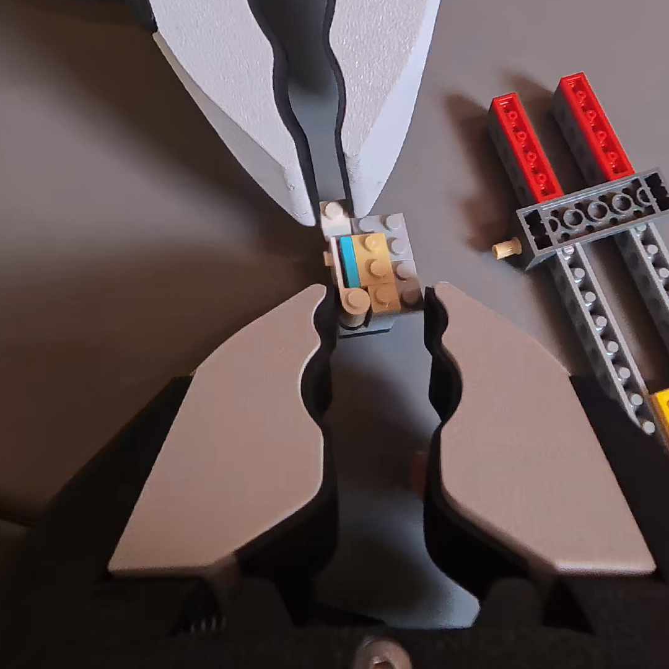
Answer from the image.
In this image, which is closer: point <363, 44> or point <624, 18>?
point <363, 44>
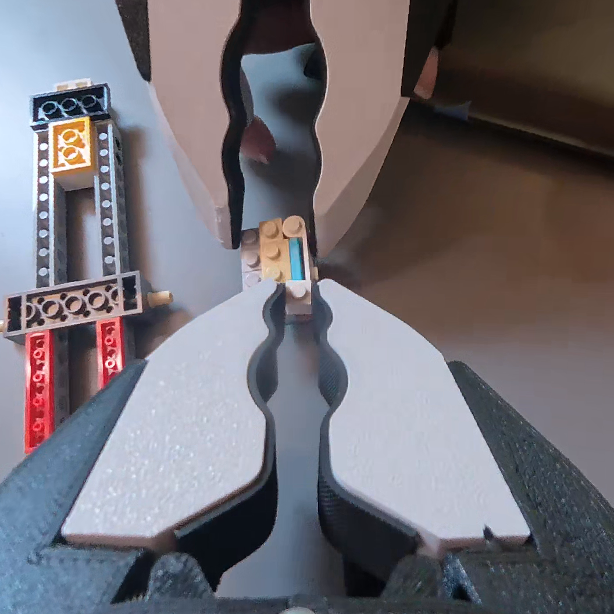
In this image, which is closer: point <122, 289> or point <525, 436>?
point <525, 436>
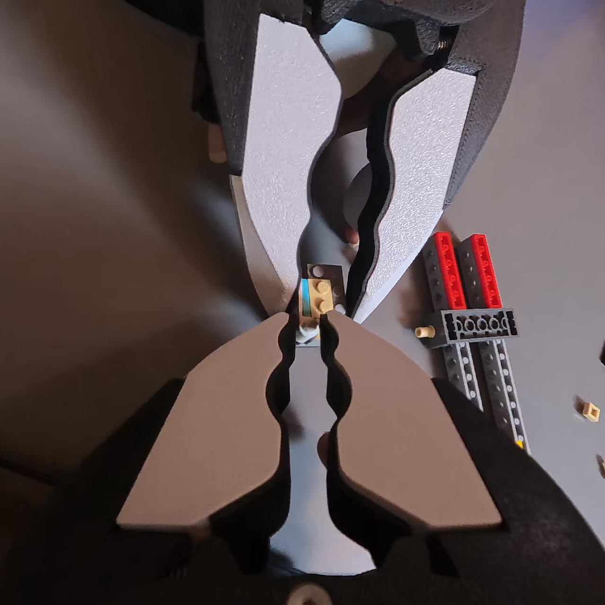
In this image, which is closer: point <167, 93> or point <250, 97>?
point <250, 97>
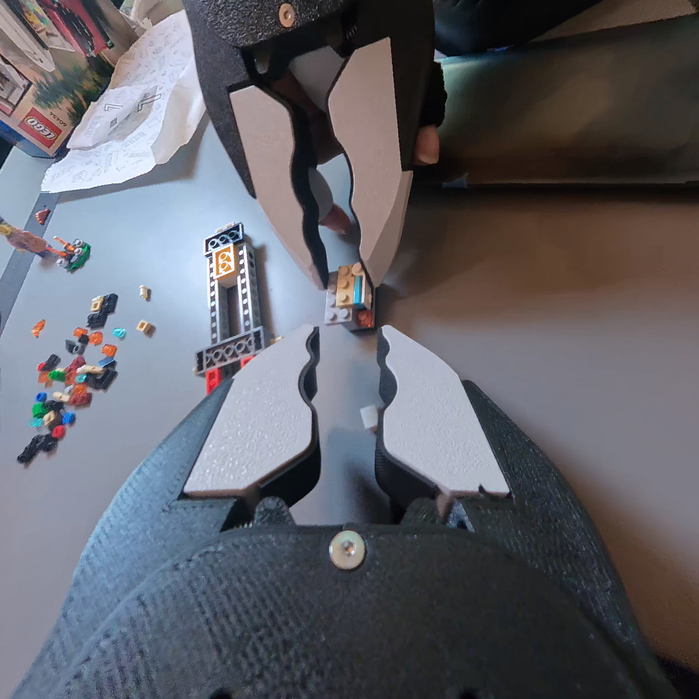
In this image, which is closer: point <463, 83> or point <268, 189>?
point <268, 189>
